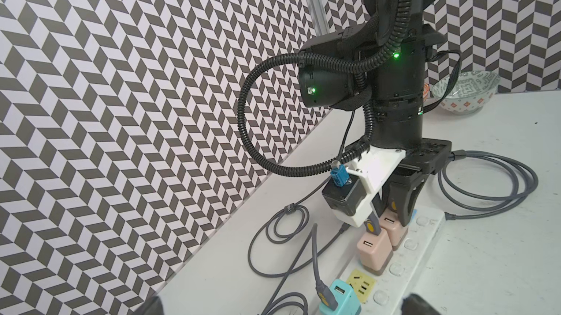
(1) What's the depth to the white power strip at (404, 261)? (Unit: centimeters)
Solution: 33.5 cm or so.
(2) how much sideways and how much vertical for the gripper to target the teal charger at (340, 311)
(Unit: centimeters)
Solution: 7.8 cm to the right and 18.4 cm down, then it's aligned.
(3) How far is it, along the gripper's heading, from the fingertips to the teal charger at (340, 311)? (Unit: centimeters)
Solution: I'd say 12.0 cm.
